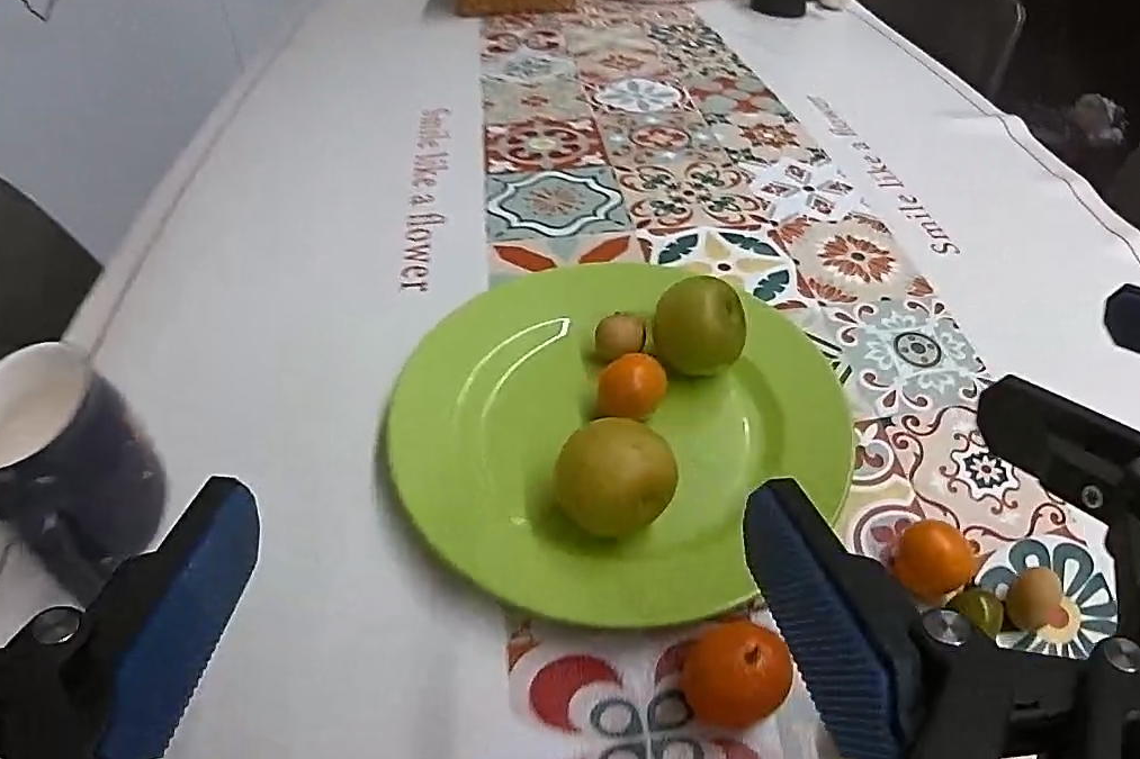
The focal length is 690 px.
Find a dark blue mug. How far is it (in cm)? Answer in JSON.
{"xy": [56, 437], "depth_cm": 23.8}
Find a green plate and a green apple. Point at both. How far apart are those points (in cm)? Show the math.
Green plate: at (486, 437), depth: about 33.2 cm
Green apple: at (698, 326), depth: about 32.7 cm
Difference across the image: about 11.6 cm
Depth difference = 33.2 - 32.7 = 0.5 cm
Straight-line distance = sqrt(difference across the image^2 + depth difference^2) = sqrt(11.6^2 + 0.5^2) = 11.6 cm
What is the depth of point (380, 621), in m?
0.265
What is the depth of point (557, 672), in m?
0.243
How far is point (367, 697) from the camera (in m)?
0.238
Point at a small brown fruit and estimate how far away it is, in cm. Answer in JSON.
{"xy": [620, 337], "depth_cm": 35.6}
